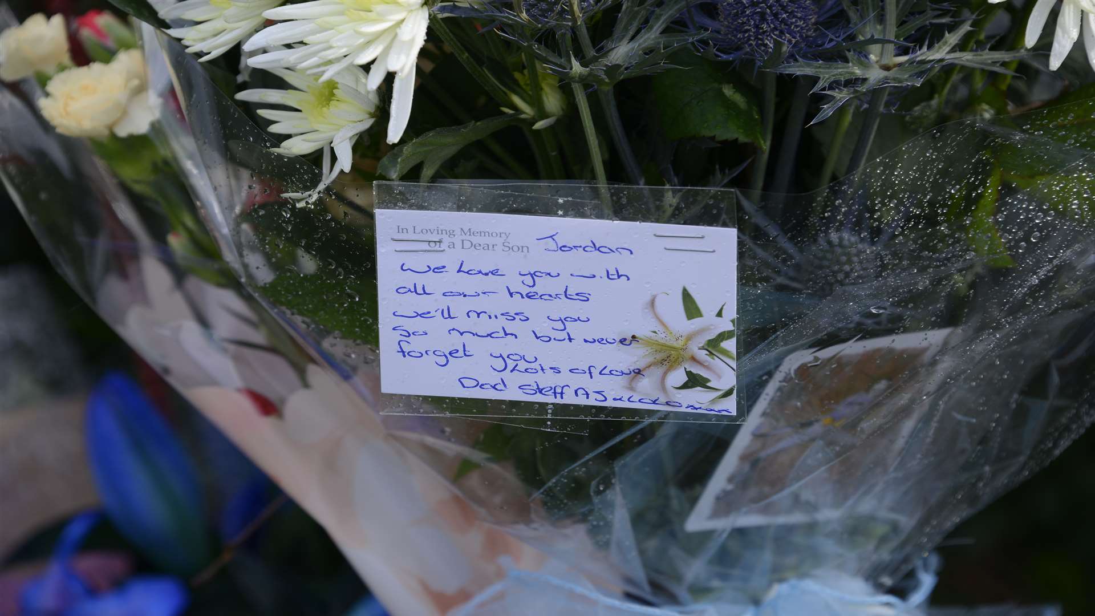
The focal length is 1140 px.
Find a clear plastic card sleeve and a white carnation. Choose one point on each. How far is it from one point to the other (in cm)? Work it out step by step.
Clear plastic card sleeve: at (558, 300), depth ≈ 34.2 cm
White carnation: at (100, 98), depth ≈ 38.8 cm
Offset in the image plane ≈ 17.0 cm
Depth offset = 38.8 − 34.2 = 4.6 cm
Distance = √(offset in the image plane² + depth offset²) = √(17.0² + 4.6²) = 17.6 cm
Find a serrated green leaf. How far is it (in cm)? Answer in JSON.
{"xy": [439, 147], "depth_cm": 33.0}
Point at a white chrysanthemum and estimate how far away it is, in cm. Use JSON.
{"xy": [319, 115], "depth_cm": 33.7}
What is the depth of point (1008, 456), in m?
0.450
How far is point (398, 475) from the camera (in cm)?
44.7
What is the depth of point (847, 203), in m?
0.346
